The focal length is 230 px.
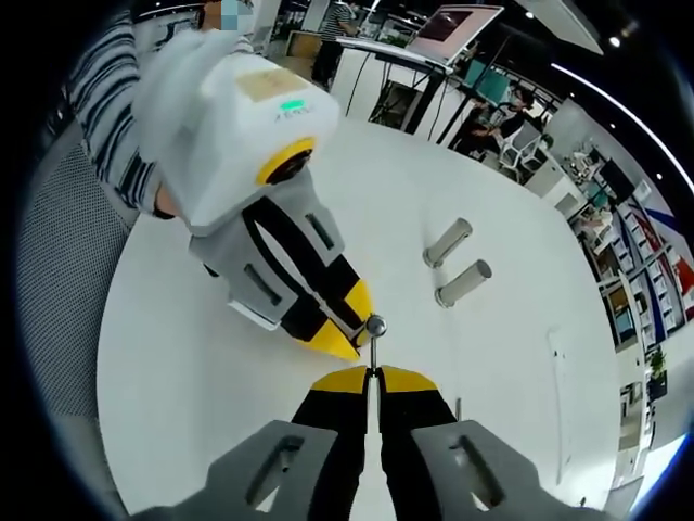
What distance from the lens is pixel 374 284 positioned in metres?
0.22

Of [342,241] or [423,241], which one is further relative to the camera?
[423,241]

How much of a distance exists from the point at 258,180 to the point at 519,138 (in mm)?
2603

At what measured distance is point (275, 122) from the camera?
2.18 inches

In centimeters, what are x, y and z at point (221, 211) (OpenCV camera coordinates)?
(-5.4, -2.1, 7.6)

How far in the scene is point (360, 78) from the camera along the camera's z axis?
1.32 m

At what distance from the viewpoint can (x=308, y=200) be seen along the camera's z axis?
0.14 meters

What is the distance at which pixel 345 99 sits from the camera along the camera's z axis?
1.47 meters

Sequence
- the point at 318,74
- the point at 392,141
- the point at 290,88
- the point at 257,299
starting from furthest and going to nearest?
the point at 318,74 > the point at 392,141 > the point at 257,299 > the point at 290,88

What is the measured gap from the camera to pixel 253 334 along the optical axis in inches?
6.30

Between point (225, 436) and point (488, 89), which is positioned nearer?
point (225, 436)

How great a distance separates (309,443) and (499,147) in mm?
2476

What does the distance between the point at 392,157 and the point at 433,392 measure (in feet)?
1.18

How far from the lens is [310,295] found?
13.2 centimetres

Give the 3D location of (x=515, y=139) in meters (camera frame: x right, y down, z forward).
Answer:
(1.576, -1.281, 1.677)

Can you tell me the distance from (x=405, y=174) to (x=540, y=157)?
3.44m

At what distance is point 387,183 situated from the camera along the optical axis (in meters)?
0.31

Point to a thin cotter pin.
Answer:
(374, 352)
